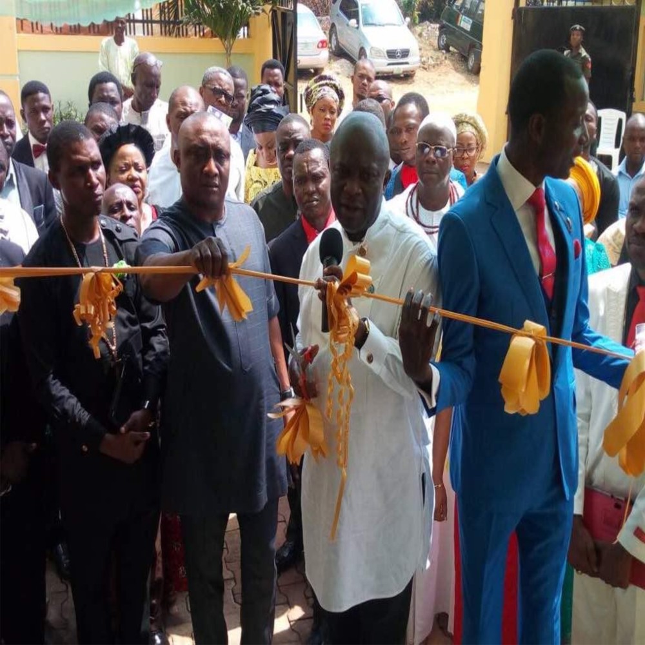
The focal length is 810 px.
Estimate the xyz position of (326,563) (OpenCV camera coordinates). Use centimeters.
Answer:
(1, 83, 280)

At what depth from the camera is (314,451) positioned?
8.94 feet

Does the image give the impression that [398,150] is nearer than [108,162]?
No

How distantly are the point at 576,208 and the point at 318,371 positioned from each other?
105 cm

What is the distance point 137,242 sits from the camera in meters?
3.29

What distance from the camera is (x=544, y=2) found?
49.4 ft

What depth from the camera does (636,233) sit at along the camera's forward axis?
286cm

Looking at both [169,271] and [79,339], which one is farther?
[79,339]

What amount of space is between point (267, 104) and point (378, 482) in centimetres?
461

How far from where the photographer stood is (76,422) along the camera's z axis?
9.63 ft

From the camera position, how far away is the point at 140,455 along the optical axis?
3.06 metres

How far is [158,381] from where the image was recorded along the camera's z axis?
313 centimetres

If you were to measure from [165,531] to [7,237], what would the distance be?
5.39 ft

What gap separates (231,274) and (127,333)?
80cm

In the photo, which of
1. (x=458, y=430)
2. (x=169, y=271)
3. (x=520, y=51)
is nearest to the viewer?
(x=169, y=271)

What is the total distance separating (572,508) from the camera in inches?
107

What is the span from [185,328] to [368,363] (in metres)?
0.76

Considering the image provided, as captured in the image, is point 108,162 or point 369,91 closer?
point 108,162

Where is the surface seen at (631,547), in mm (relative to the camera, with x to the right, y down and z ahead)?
(1078, 785, 2826)

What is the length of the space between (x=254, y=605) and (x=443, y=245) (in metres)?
1.66

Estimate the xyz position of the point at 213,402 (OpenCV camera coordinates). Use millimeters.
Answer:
(-395, 292, 2943)

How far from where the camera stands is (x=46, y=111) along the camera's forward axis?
6.45 m

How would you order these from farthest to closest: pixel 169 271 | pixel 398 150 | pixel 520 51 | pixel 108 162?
pixel 520 51
pixel 398 150
pixel 108 162
pixel 169 271
